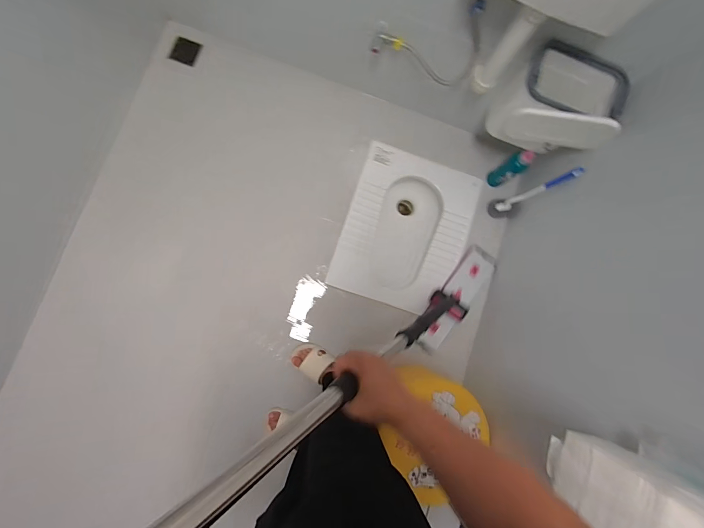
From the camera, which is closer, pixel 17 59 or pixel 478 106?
pixel 17 59

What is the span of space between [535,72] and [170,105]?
44.44 inches

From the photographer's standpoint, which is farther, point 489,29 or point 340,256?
point 340,256

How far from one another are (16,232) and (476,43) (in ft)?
3.851

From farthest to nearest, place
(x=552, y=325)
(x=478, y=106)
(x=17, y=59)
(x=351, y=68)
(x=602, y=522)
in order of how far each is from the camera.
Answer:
(x=351, y=68) > (x=478, y=106) > (x=552, y=325) > (x=17, y=59) > (x=602, y=522)

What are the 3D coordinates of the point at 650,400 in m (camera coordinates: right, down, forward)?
(0.547, 0.249, 0.620)

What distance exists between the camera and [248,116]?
1.338 meters

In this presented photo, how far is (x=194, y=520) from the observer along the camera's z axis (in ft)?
0.694

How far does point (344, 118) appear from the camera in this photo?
1396 millimetres

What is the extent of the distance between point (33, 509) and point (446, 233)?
1.437 m

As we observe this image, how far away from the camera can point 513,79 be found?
0.863 meters

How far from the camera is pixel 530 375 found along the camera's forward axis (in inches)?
37.94

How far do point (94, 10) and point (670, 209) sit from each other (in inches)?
53.40

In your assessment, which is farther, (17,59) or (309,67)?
(309,67)

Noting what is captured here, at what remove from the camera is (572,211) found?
0.951 meters

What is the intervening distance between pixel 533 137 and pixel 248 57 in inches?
39.24

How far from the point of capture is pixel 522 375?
99.0 centimetres

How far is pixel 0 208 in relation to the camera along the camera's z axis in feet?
2.388

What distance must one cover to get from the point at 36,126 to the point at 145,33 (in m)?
0.417

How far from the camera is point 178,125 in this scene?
122.8cm

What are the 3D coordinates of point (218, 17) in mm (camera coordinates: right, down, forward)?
(-430, -795, 1093)

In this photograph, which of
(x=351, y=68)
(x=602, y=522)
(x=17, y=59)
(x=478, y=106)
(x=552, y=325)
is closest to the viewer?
(x=602, y=522)

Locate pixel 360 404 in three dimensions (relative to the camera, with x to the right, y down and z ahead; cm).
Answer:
(1.0, 17.6, 42.4)
